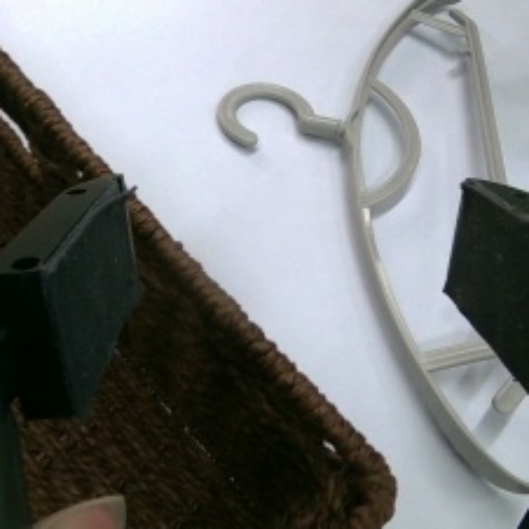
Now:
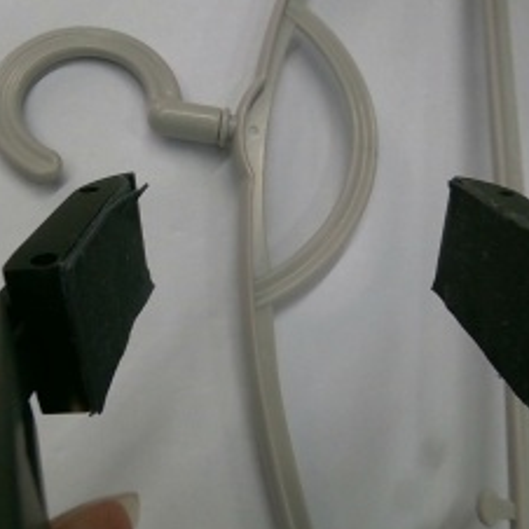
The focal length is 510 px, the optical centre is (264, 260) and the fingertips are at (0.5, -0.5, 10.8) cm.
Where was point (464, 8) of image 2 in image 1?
[464, 89]
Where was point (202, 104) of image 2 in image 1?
[328, 116]
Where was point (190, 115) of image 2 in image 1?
[322, 121]
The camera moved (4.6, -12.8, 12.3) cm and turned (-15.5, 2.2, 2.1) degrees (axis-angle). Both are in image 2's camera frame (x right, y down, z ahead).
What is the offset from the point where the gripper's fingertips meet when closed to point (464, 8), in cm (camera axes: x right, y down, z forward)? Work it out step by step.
Same point in image 1: (464, 89)
Lens distortion: small
Corrected for the turn = (464, 89) rotated by (15.5, -2.2, -2.1) degrees = (459, -89)
Shift in y = -89 - 8 = -97 px
Pixels from centre = -89 - 260 = -349 px
Depth = (focal length * move down - pixels from centre * move ahead) / shift = (510 * (-12.8) - (-349) * 12.3) / (-97) = (-6528 - (-4292.7)) / (-97) = -2235.3 / (-97) = 23.0 cm
Right of the camera = (x - centre x) * depth / focal length = (464 - 264) * 23.0 / 510 = 9.0 cm
Down from the camera = (y - centre y) * depth / focal length = (8 - 260) * 23.0 / 510 = -11.4 cm
Offset = (right, down, depth) - fingertips = (9.0, -11.4, 23.0) - (0.5, -0.5, 10.8) = (8.5, -10.9, 12.2) cm
Between the fingers? no
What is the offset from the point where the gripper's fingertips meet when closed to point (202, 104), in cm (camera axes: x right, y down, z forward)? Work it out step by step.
Same point in image 1: (328, 116)
Lens distortion: small
Corrected for the turn = (328, 116) rotated by (15.5, -2.2, -2.1) degrees = (306, -51)
Shift in y = -51 - 104 = -155 px
Pixels from centre = -51 - 260 = -311 px
Depth = (focal length * move down - pixels from centre * move ahead) / shift = (510 * (-12.8) - (-311) * 12.3) / (-155) = (-6528 - (-3825.3)) / (-155) = -2702.7 / (-155) = 17.4 cm
Right of the camera = (x - centre x) * depth / focal length = (202 - 264) * 17.4 / 510 = -2.1 cm
Down from the camera = (y - centre y) * depth / focal length = (104 - 260) * 17.4 / 510 = -5.3 cm
Offset = (right, down, depth) - fingertips = (-2.1, -5.3, 17.4) - (0.5, -0.5, 10.8) = (-2.6, -4.8, 6.6) cm
Between the fingers? no
